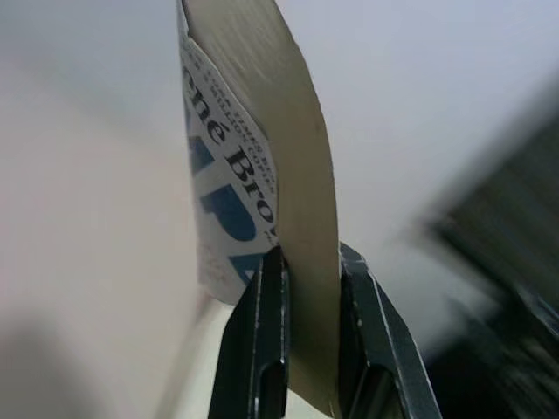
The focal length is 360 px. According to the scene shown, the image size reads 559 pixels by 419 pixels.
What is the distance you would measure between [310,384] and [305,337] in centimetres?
1.2

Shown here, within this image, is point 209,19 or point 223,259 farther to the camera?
point 223,259

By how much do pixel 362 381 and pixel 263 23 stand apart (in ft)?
0.252

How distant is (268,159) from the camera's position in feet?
0.309

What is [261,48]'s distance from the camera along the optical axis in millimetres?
82

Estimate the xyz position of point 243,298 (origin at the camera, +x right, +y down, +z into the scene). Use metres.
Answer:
(-0.008, 0.019, 0.076)

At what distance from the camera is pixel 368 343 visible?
0.216ft

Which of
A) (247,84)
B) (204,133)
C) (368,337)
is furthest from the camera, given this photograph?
(204,133)

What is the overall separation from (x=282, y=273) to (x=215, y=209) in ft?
0.242

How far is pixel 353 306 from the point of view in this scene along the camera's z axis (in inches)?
2.77

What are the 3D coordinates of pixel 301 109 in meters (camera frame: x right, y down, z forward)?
(0.004, -0.020, 0.074)

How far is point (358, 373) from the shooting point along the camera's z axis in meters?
0.066

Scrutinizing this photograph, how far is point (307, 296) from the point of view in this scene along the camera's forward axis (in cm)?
8.3

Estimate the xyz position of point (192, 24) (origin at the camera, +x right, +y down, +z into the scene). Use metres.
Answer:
(-0.025, -0.052, 0.100)

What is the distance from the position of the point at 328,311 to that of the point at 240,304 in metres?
0.019

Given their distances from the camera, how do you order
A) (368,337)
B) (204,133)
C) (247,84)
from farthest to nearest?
(204,133)
(247,84)
(368,337)

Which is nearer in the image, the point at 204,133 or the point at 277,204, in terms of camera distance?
the point at 277,204

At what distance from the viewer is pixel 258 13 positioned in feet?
0.263

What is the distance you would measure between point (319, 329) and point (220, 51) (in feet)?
0.247

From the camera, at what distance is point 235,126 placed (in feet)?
0.349

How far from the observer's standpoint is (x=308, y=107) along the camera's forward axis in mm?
73
